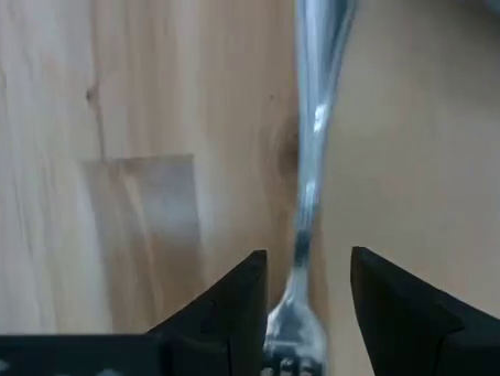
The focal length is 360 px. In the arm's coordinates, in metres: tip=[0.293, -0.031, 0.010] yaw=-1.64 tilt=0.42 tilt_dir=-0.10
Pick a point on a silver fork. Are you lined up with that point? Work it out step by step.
Silver fork: pixel (296, 341)
Spot straight below the gripper: (302, 259)
Gap right in the picture: about -0.002 m
Gap up in the picture: about -0.028 m
Picture right, in the arm's axes = (cos(yaw), sin(yaw)) = (cos(-1.64), sin(-1.64)) = (-0.069, -0.998)
Picture up, in the arm's axes = (-sin(yaw), cos(yaw)) = (0.998, -0.069)
Move = gap right * picture right + gap up * picture up = -0.002 * (-0.069, -0.998) + (-0.028) * (0.998, -0.069) = (-0.028, 0.004) m
New position = tip + move = (0.293, -0.031) + (-0.028, 0.004) = (0.265, -0.027) m
Length of the move = sqrt((-0.028)^2 + 0.004^2) = 0.028 m
Lined up (within 0.02 m)? 0.028 >= 0.02, so no
